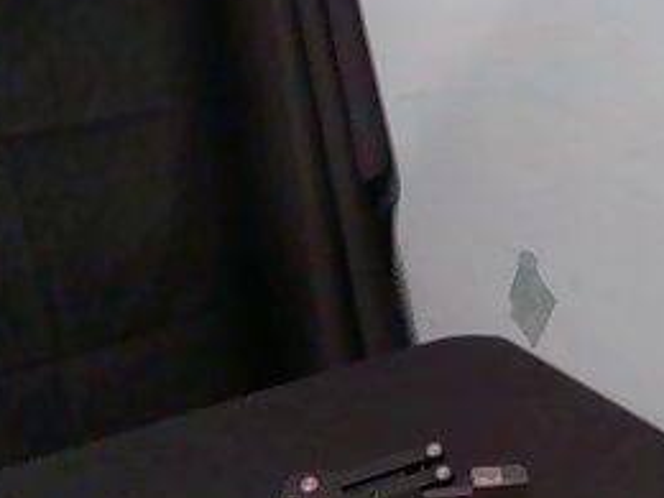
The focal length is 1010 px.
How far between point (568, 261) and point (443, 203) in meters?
0.19

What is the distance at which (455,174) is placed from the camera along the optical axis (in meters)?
0.79

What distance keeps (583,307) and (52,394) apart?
0.56 metres

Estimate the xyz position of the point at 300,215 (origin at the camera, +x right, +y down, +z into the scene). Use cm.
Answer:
(-2.6, -2.8, 92.3)

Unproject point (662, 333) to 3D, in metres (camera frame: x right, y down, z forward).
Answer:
(0.192, 0.048, 0.566)

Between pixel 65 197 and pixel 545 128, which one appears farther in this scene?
pixel 65 197

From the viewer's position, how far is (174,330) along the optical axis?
1017mm

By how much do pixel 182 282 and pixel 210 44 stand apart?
0.731 ft

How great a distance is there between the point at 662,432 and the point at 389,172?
1.327ft

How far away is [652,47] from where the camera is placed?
0.52 meters

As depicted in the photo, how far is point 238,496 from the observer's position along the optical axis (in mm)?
620

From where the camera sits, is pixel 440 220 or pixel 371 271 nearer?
pixel 440 220

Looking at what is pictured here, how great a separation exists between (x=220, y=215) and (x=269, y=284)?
0.08 meters

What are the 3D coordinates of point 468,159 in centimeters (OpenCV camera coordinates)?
(10.3, -6.7, 76.2)

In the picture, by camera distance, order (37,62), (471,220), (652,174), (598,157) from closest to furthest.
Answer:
(652,174) → (598,157) → (471,220) → (37,62)

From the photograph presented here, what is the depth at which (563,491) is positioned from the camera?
0.54 metres

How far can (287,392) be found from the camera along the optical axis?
0.76 meters

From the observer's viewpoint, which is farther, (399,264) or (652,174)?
(399,264)

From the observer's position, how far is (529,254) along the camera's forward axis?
70.2 centimetres

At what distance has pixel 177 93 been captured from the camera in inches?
38.23

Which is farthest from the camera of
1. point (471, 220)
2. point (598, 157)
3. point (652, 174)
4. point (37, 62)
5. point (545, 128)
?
point (37, 62)

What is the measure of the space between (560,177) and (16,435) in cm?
60.8

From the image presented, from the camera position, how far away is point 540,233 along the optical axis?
68.3 cm
